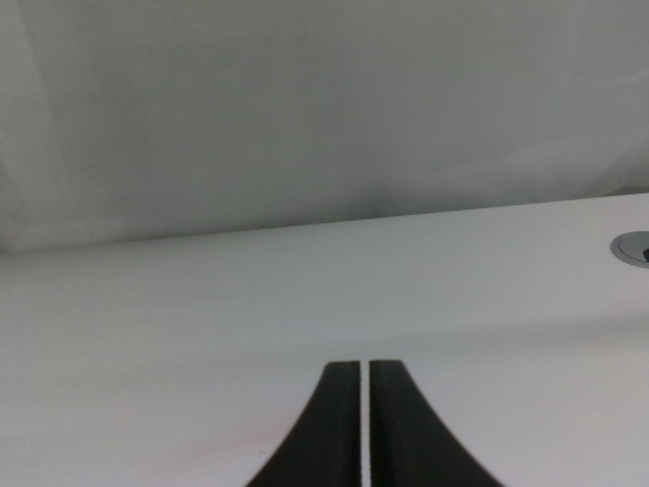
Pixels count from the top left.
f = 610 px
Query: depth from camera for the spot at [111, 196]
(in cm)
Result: 59.3
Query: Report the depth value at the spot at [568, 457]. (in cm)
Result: 31.2
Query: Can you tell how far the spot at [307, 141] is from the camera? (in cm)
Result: 56.7
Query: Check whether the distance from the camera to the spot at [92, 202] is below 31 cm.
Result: no
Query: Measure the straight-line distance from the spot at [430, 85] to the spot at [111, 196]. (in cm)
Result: 31.7
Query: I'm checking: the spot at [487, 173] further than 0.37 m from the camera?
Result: yes
